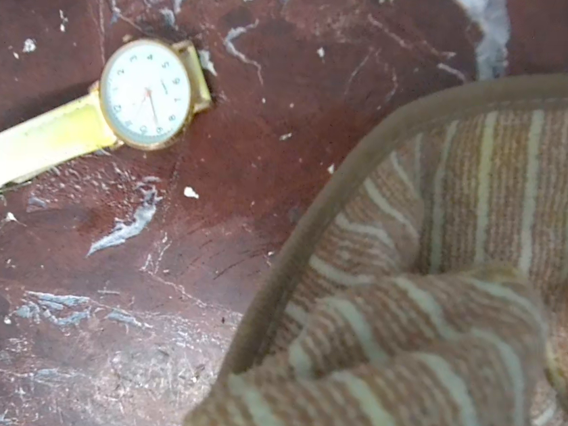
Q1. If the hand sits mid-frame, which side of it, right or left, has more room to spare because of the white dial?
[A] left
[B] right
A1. B

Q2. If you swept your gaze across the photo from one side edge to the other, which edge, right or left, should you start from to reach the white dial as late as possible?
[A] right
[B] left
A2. A

